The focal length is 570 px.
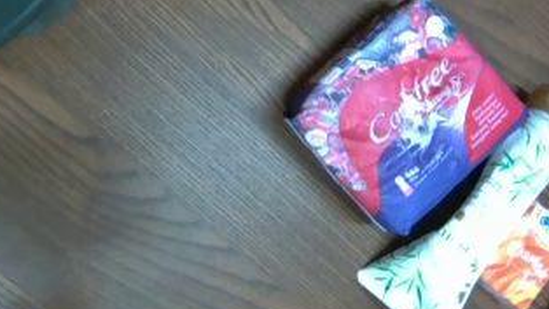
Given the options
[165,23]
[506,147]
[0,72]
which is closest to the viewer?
[0,72]

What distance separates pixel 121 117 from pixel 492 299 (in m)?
0.33

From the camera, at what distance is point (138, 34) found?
15.86 inches

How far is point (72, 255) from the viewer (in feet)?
1.30

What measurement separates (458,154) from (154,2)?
0.781 feet

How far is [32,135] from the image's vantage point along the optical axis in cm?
38.4

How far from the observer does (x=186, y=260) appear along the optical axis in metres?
0.42

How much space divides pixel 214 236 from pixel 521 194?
22.4 cm

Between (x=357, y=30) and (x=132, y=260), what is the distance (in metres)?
0.24

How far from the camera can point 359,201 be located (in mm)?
404

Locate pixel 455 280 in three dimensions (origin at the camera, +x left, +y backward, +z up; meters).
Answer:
(-0.125, -0.430, -0.089)

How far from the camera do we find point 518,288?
18.41 inches

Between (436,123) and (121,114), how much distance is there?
21.8 cm

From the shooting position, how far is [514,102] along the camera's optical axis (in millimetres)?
432

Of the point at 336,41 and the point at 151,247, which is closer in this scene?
the point at 151,247

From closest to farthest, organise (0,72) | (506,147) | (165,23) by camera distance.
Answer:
(0,72) → (165,23) → (506,147)

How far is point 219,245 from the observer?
42.9 cm

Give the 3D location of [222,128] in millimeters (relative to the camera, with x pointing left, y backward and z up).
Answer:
(40, -425, 20)

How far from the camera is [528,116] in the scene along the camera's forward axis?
0.45 metres

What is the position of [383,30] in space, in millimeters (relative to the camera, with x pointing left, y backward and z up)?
(-72, -401, 84)

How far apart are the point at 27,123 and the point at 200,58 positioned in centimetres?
13.5

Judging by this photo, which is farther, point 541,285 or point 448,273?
point 541,285
